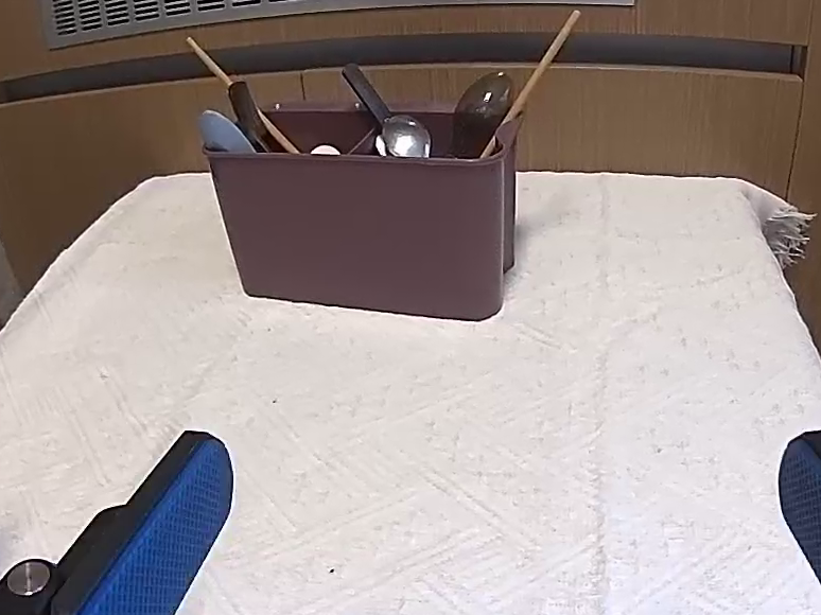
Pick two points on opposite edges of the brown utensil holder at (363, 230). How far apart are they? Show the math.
True size ≈ 12.3 cm
Opposite edges: (348, 306), (369, 119)
Size in pixels = √((369 - 348)² + (306 - 119)²) = 188 px
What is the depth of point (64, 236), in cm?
67.5
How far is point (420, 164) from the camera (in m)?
0.346
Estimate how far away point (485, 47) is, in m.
0.534
